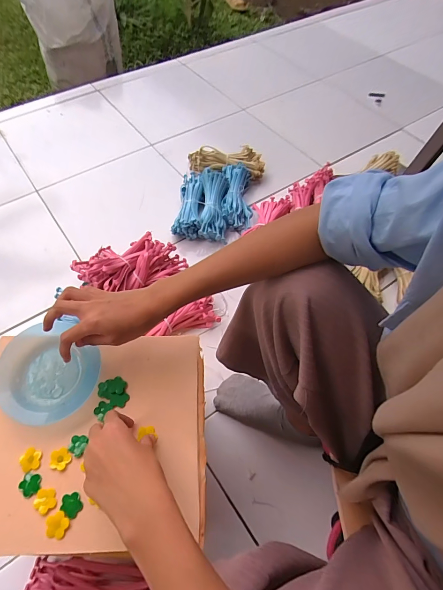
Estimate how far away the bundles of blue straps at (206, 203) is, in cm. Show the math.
Edges: (174, 220), (251, 220)
Actual span ≈ 21.5 cm
Span in pixels = 251 - 174 = 77 px
Focal length ≈ 320 px
Distance = focal length * actual span / span in pixels = 320 * 21.5 / 77 = 89.4 cm
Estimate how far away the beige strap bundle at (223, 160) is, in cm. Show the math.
Edges: (188, 155), (264, 165)
Actual span ≈ 23.7 cm
Span in pixels = sqrt((264 - 188)^2 + (165 - 155)^2) = 77 px
Distance = focal length * actual span / span in pixels = 320 * 23.7 / 77 = 98.5 cm
